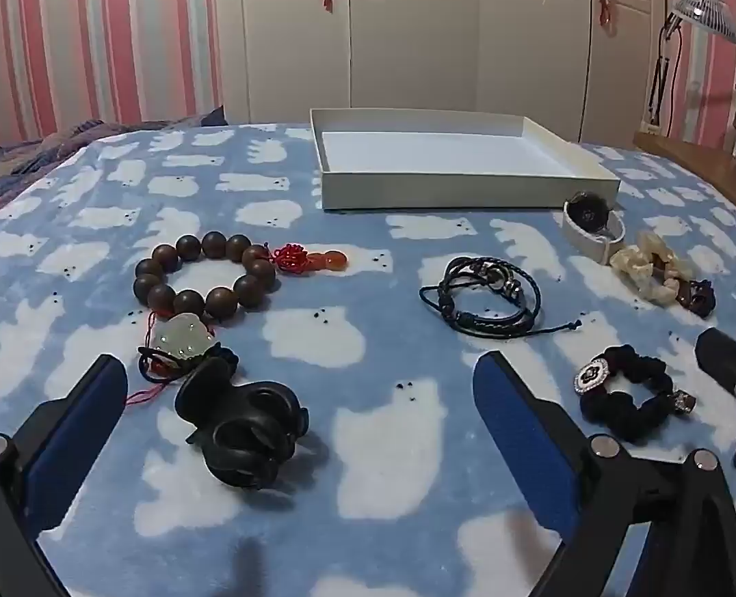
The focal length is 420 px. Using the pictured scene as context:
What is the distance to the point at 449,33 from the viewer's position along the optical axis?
1060 millimetres

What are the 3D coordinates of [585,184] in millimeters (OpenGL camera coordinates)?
(228, 107, -384)

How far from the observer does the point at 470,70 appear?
1.132m

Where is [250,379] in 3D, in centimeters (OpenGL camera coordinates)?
(-5.9, -4.3, -20.8)

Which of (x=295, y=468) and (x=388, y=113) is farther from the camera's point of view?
(x=388, y=113)

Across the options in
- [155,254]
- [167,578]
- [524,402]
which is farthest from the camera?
[155,254]

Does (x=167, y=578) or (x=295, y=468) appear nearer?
(x=167, y=578)

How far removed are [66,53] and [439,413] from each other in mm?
2230

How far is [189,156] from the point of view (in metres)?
0.447

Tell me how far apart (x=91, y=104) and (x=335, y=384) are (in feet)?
6.954

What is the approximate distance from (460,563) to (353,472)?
0.204ft

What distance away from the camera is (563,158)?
49.0 cm

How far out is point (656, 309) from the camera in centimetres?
27.3

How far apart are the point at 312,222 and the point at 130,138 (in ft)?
1.242

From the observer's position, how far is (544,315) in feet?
0.864

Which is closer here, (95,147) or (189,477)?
(189,477)

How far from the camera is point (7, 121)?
151.3 centimetres

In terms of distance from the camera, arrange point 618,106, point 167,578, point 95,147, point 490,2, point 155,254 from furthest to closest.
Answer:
1. point 618,106
2. point 490,2
3. point 95,147
4. point 155,254
5. point 167,578

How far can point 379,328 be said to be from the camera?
0.247 m

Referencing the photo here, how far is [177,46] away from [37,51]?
81.3 centimetres

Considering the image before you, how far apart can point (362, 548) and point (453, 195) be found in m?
0.303

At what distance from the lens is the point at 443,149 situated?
0.508m

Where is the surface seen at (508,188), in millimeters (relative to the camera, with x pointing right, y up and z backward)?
(134, 98, -372)
